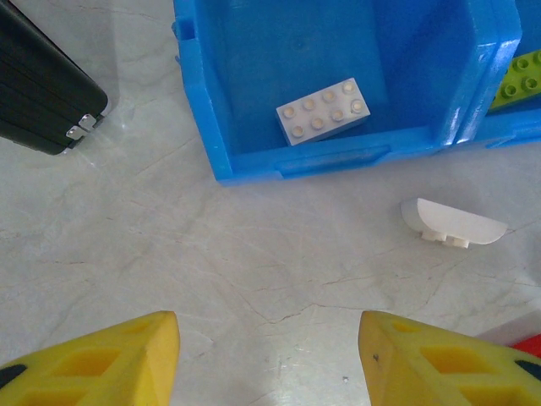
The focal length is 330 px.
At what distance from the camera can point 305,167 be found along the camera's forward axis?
8.66 inches

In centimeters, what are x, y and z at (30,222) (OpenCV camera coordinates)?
(-19.2, 1.5, 26.8)

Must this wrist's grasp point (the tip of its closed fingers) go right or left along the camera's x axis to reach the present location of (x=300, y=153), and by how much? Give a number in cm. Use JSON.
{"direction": "right", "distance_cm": 2.1}

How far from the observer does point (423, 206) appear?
22.9 cm

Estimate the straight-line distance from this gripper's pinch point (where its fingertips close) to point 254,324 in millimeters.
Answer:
172

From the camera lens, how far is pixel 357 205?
0.262 m

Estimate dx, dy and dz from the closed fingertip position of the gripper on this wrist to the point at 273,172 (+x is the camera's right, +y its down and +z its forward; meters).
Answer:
(0.004, -0.055, 0.118)

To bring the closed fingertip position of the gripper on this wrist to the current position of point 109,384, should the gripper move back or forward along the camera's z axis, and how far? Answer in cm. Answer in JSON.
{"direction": "back", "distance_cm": 3.5}

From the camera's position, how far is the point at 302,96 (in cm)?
26.8

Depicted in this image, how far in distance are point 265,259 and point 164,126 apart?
0.447 feet

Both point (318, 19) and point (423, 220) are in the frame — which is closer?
point (423, 220)

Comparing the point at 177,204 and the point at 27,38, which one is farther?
the point at 177,204

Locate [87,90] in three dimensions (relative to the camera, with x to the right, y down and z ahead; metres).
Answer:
(-0.124, -0.079, 0.230)

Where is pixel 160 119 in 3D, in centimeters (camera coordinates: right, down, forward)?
(-8.7, -7.0, 27.4)

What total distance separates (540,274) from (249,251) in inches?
8.82

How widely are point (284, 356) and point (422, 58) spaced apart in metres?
0.229

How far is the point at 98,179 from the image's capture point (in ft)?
0.887

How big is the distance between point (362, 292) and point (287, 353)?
74 millimetres

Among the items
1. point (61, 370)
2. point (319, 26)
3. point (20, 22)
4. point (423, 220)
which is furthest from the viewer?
point (319, 26)

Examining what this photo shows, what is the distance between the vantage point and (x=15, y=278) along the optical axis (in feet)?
0.866

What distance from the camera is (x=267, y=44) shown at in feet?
0.901

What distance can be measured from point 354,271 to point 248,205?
0.097m

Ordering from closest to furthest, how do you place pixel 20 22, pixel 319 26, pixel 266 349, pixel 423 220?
pixel 20 22, pixel 423 220, pixel 266 349, pixel 319 26

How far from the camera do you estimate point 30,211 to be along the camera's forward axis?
0.883 feet

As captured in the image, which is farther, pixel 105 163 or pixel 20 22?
pixel 105 163

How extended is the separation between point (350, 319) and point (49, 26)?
35.2 centimetres

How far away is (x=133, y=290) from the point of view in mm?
260
